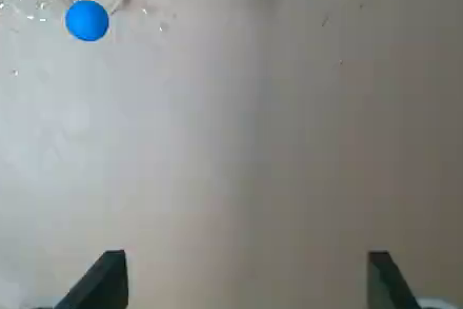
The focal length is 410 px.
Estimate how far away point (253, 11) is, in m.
0.521
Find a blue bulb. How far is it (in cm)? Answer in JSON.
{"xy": [87, 21], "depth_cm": 33.2}
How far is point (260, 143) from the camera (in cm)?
55.9
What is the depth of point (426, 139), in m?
0.543
